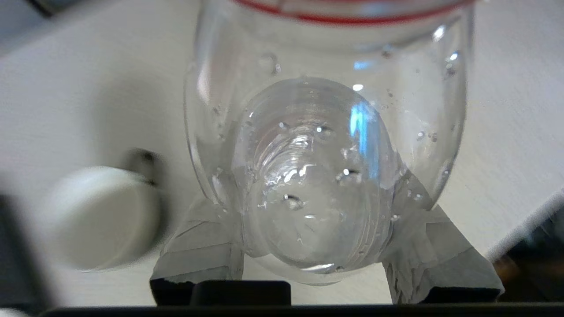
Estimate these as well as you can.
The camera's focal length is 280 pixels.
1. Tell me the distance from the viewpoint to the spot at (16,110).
approx. 36.5 centimeters
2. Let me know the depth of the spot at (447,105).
approx. 34.5 centimeters
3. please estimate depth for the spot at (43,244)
approx. 31.8 centimeters
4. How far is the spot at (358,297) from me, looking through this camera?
approx. 29.9 centimeters
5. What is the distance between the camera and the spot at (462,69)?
approx. 35.9 centimeters
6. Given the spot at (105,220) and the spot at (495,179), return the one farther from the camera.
the spot at (495,179)
